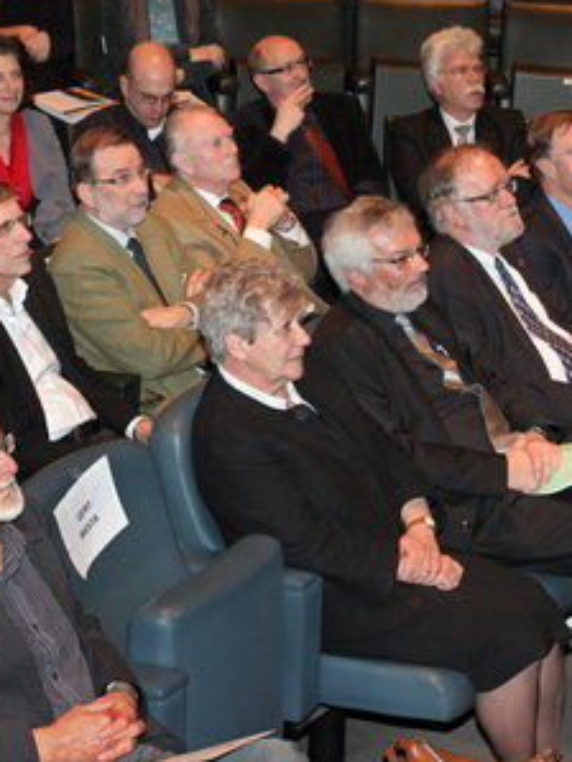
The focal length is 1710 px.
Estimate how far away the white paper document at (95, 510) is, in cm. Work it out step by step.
Edge pixels: (104, 455), (84, 579)
Real span ~ 21.5 cm
Apparent span = sqrt((104 - 84)**2 + (579 - 455)**2) = 126 px
Distance = focal length * real span / apparent span = 1710 * 21.5 / 126 = 291.8 cm
